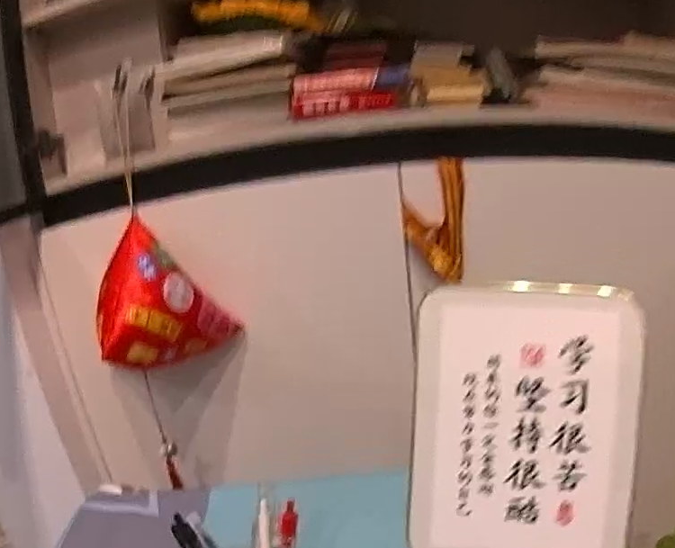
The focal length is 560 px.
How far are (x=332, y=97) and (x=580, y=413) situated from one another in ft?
1.583

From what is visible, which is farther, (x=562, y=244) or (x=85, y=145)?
(x=85, y=145)

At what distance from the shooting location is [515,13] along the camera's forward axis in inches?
34.41

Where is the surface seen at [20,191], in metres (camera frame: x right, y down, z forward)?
(-0.451, -0.146, 0.708)

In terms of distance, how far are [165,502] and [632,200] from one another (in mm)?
700

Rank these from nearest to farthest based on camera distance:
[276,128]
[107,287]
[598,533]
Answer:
1. [598,533]
2. [107,287]
3. [276,128]

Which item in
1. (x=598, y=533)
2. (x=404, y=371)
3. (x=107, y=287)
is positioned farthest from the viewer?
(x=404, y=371)

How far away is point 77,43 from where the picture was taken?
2.442 ft

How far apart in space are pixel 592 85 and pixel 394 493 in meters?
0.658

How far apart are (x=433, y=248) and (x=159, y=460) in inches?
20.96

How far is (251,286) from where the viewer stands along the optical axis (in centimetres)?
73.6

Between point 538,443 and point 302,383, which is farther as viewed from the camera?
point 302,383

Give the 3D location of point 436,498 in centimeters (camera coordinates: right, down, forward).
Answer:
(8.4, 18.7, 43.4)

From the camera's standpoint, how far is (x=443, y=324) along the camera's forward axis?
18.03 inches

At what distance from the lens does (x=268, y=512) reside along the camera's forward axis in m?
0.343

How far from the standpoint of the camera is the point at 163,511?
0.546 metres

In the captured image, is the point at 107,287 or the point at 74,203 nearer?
the point at 107,287

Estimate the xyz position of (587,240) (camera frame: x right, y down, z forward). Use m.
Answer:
(0.328, -0.058, 0.691)

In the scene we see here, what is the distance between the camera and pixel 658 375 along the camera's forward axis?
732mm

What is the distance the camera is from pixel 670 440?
0.761m

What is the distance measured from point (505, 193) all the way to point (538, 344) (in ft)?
1.013

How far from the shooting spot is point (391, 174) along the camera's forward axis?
691mm

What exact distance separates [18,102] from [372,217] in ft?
1.753
